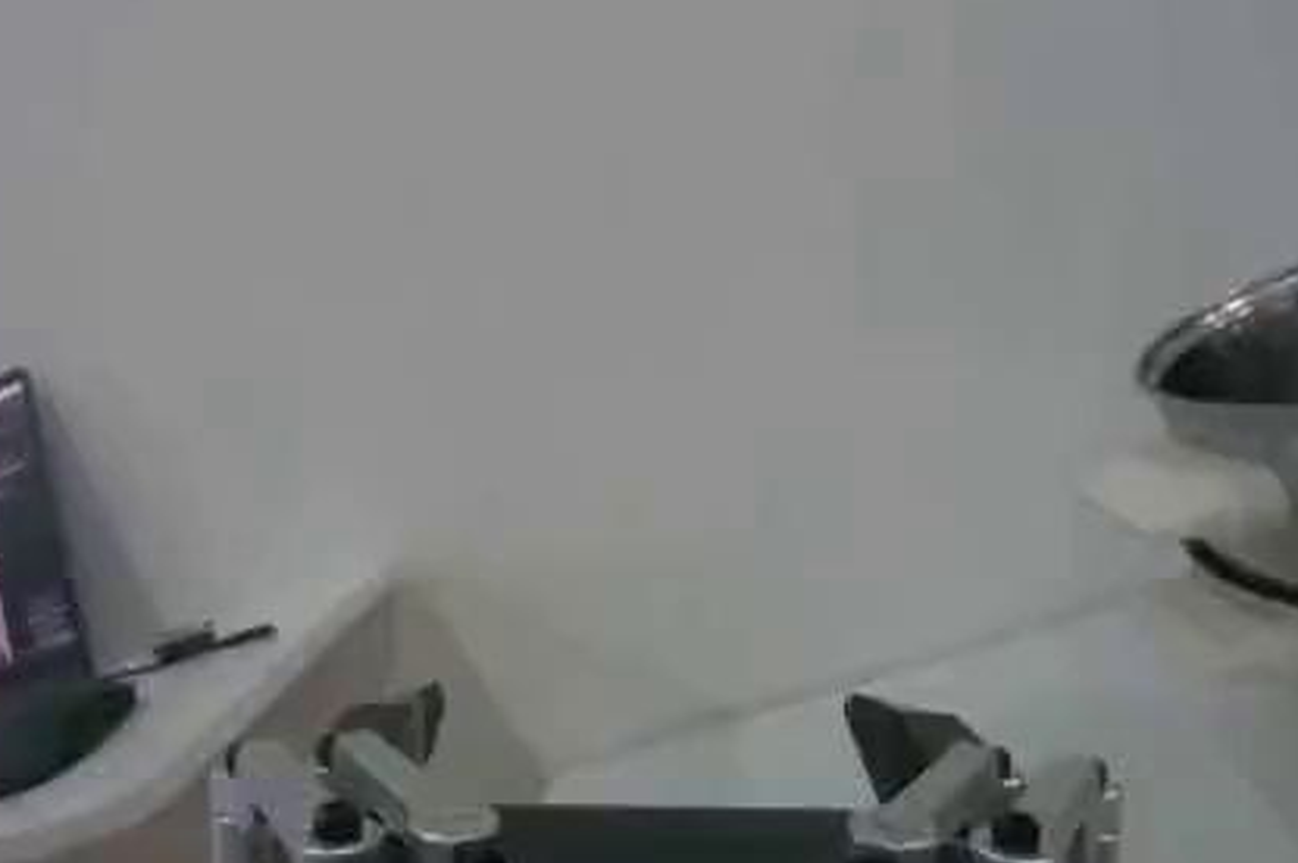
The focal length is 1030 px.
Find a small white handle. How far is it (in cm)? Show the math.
Position in the image: (1177, 492)
Edge pixels: (1103, 471), (1284, 521)
Size in the image = sqrt((1284 - 1103)^2 + (521 - 471)^2) = 188 px
Real size ≈ 7.1 cm
Distance from the camera = focal length * real size / size in the image = 1030 * 7.1 / 188 = 38.9 cm
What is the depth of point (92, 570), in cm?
87.3
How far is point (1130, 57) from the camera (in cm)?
65.3
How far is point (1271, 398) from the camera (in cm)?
48.8
